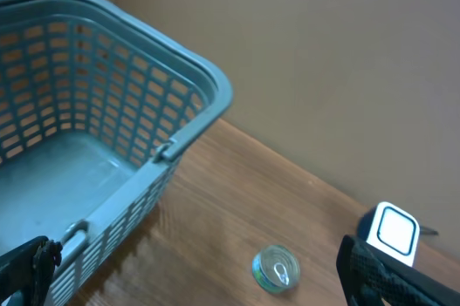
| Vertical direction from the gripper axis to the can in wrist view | down |
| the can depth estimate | 476 mm |
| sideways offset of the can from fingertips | right 136 mm |
